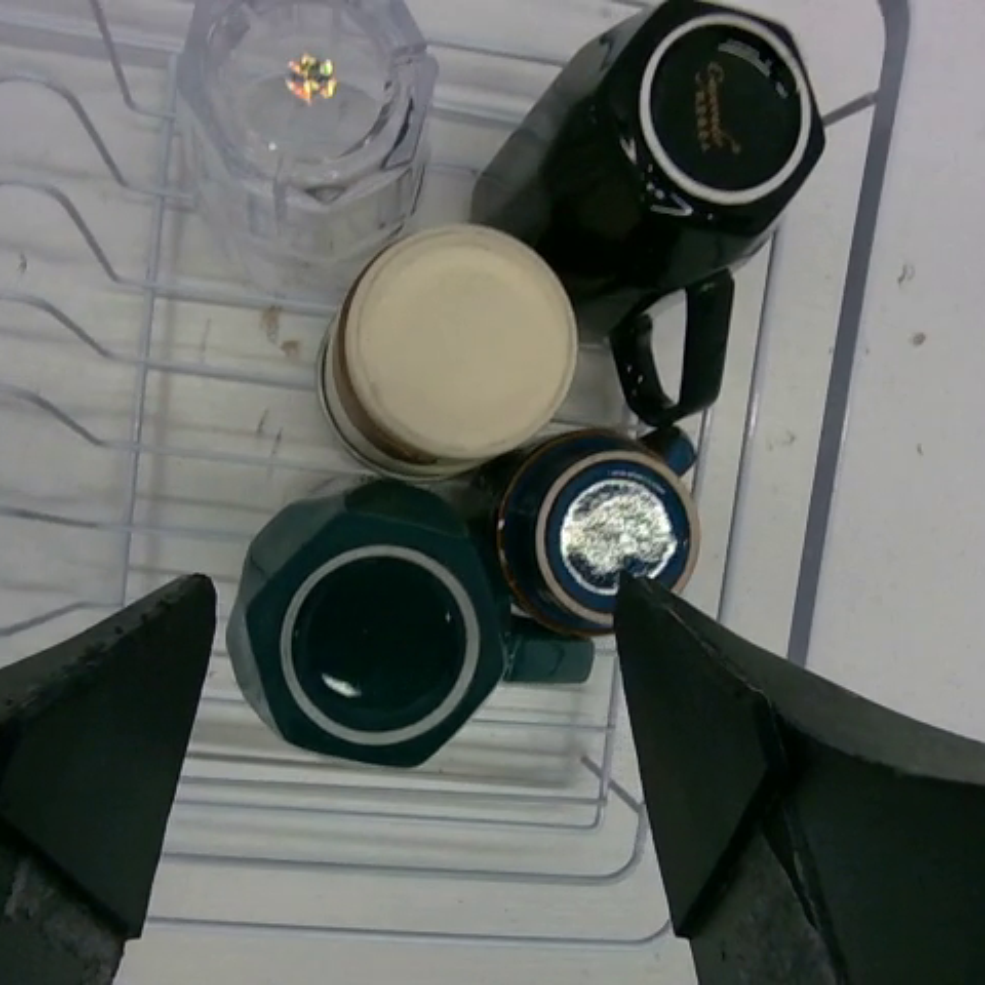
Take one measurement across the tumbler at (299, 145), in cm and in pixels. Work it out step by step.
Real size: about 6.4 cm
Endpoints: (187, 145), (425, 145)
Size in pixels = 425 - 187 = 238 px
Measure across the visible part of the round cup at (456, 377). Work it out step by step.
Real size: about 6.3 cm
Endpoints: (396, 245), (493, 458)
Size in pixels = sqrt((493 - 396)^2 + (458 - 245)^2) = 234 px
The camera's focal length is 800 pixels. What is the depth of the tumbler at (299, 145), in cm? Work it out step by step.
Depth = focal length * real size / size in pixels = 800 * 6.4 / 238 = 21.5 cm
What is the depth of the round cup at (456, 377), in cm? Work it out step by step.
Depth = focal length * real size / size in pixels = 800 * 6.3 / 234 = 21.5 cm
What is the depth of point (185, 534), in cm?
31.0
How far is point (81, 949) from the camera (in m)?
0.098
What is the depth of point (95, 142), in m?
0.291
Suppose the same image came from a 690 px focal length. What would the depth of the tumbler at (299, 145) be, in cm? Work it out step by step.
Depth = focal length * real size / size in pixels = 690 * 6.4 / 238 = 18.6 cm
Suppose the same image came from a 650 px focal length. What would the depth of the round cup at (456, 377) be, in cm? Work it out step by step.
Depth = focal length * real size / size in pixels = 650 * 6.3 / 234 = 17.5 cm
